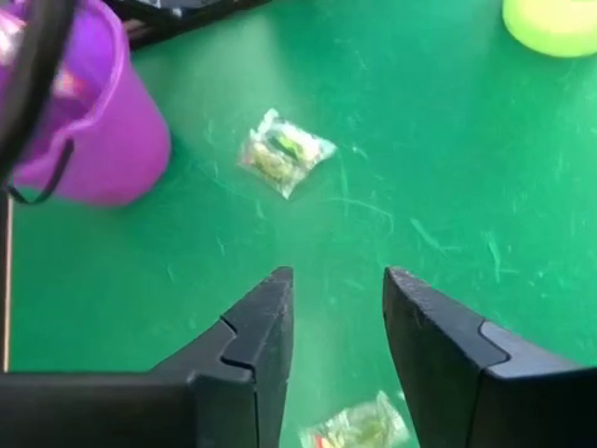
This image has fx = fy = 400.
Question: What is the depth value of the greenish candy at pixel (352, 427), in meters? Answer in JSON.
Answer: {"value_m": 0.297}

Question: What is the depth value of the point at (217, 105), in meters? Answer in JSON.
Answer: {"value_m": 0.423}

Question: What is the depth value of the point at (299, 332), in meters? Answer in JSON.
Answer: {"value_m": 0.330}

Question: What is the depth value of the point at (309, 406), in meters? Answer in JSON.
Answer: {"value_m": 0.310}

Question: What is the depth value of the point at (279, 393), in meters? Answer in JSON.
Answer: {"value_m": 0.084}

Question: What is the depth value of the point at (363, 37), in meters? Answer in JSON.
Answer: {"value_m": 0.412}

